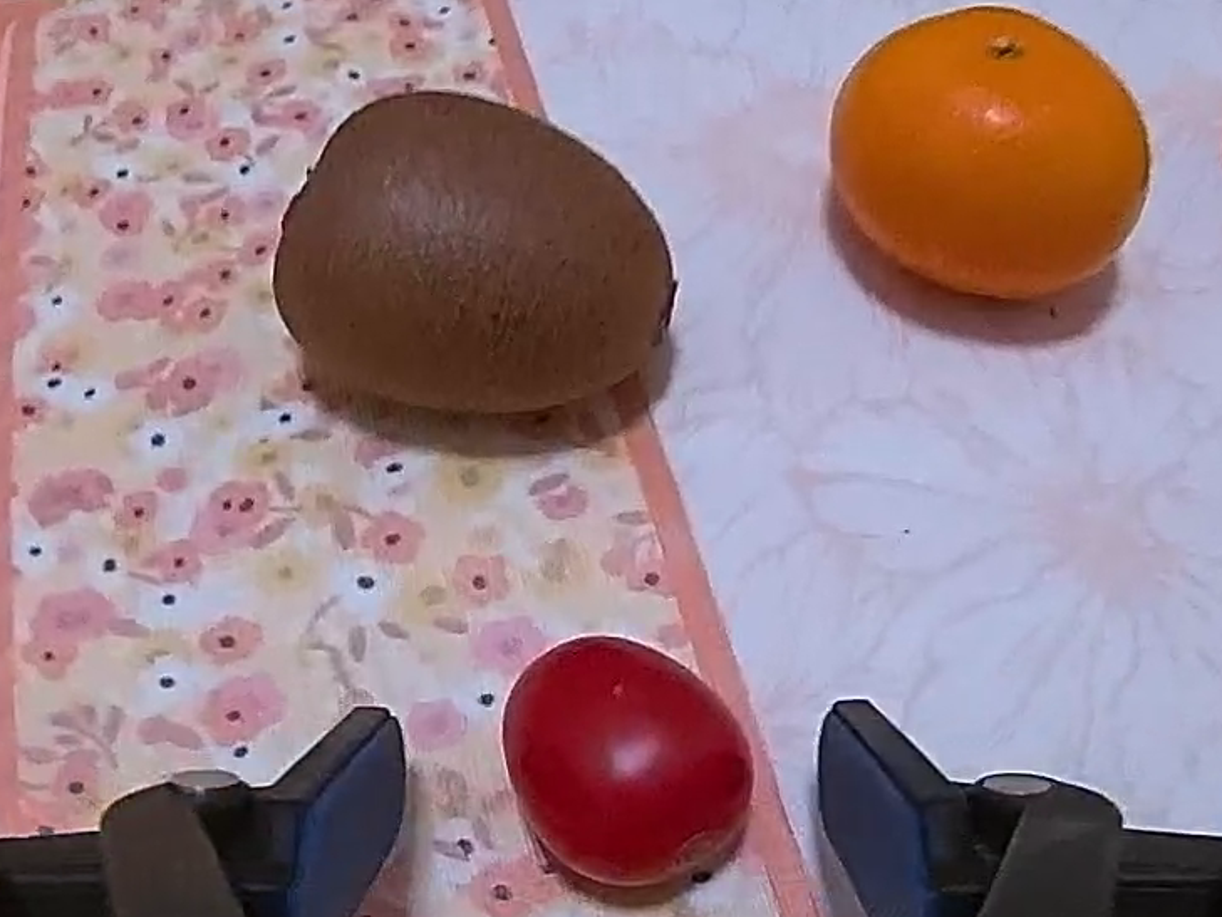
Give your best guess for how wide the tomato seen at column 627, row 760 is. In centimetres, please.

My estimate is 3.1 cm.

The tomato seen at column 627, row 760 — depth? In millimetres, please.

Around 151 mm.

